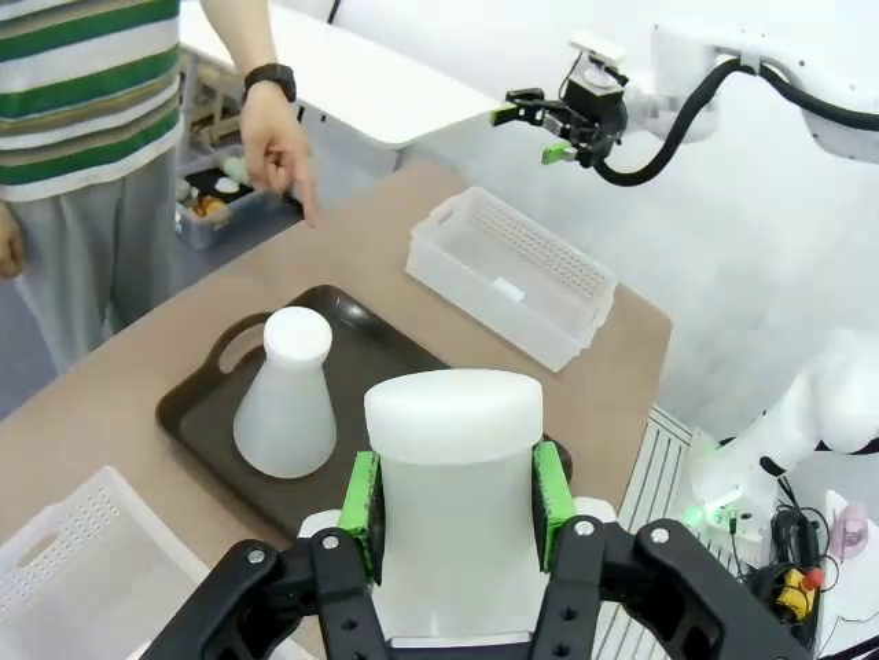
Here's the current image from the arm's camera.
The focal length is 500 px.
Of the white cap at (x=297, y=336) and the basket at (x=481, y=253), the narrower object in reality is the white cap.
The horizontal direction the basket at (x=481, y=253) must move in the image to reach the white cap at (x=297, y=336) is left.
Given the location of the basket at (x=481, y=253), the move that brings the tray at (x=371, y=351) there in camera terms is 15.2 cm to the right, 15.5 cm up and 21.0 cm forward.
Against the white cap at (x=297, y=336), in depth from the camera, the basket at (x=481, y=253) is farther.
